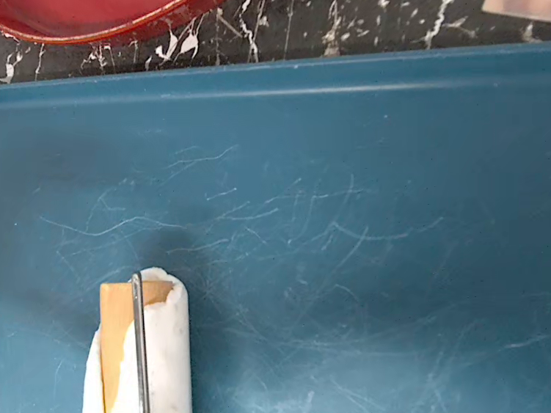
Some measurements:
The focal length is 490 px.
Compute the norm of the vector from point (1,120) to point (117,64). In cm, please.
8.4 cm

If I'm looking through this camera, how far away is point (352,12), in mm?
215 mm

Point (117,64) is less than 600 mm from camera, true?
yes

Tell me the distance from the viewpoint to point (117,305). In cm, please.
19.6 cm

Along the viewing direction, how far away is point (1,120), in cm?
26.9 cm

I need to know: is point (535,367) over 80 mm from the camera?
yes

